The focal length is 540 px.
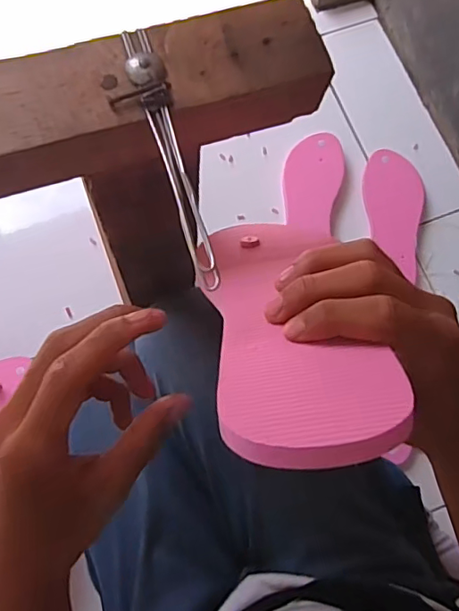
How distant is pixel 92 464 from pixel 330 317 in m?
0.127

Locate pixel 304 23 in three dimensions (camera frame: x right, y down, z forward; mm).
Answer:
(41, -154, 291)

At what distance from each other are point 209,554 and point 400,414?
0.370m

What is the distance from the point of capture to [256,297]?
0.295 metres

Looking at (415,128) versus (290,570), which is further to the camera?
(415,128)

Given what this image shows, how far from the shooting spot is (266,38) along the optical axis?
287 mm

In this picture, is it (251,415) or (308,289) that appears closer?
(251,415)

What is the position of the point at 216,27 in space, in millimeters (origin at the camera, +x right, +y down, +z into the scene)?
(-7, -149, 286)

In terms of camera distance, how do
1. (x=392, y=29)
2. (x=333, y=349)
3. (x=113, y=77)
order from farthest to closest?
(x=392, y=29) → (x=113, y=77) → (x=333, y=349)

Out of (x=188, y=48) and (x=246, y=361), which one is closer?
(x=246, y=361)

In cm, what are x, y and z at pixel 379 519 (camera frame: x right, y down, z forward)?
(13.6, 19.3, 49.8)

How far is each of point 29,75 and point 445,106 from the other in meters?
0.789

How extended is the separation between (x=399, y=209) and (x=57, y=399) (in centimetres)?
72.6

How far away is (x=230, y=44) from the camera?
0.937 feet

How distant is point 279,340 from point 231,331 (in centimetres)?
2.6

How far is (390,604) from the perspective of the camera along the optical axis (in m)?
0.458

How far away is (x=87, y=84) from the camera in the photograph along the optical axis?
0.901 feet

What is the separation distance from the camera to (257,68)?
28.6cm

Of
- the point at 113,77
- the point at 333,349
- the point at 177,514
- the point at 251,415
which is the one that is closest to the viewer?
the point at 251,415

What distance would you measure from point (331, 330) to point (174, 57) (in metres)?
0.164

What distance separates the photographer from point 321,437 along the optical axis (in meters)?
0.193

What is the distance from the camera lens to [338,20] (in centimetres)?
97.8

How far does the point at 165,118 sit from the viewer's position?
0.881ft
